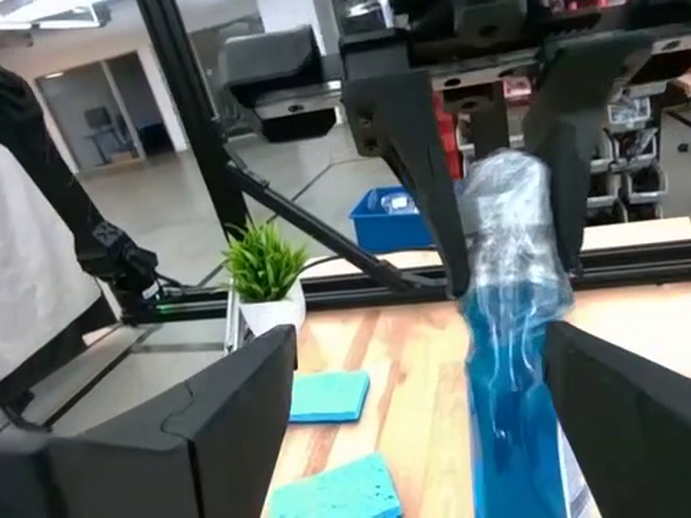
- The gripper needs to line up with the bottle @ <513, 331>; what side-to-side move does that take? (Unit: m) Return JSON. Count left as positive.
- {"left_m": -0.033}
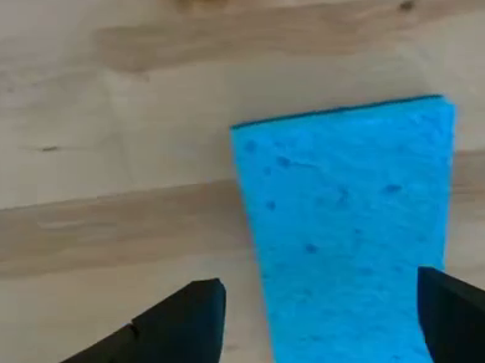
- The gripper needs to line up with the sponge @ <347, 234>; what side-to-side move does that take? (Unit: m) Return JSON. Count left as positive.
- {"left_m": -0.011}
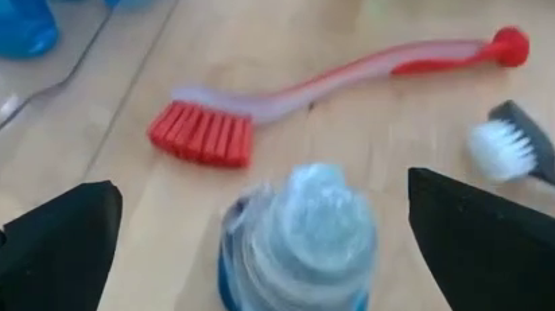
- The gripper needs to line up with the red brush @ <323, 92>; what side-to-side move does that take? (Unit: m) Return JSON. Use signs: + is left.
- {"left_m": -0.061}
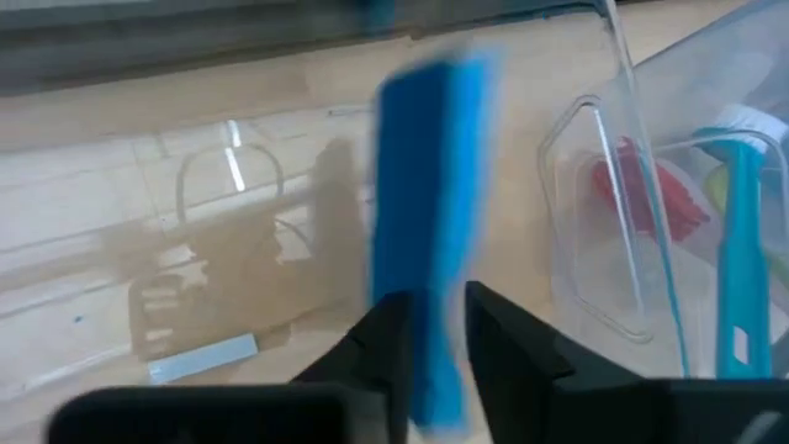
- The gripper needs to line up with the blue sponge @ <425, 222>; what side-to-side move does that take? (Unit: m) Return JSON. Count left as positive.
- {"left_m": 0.003}
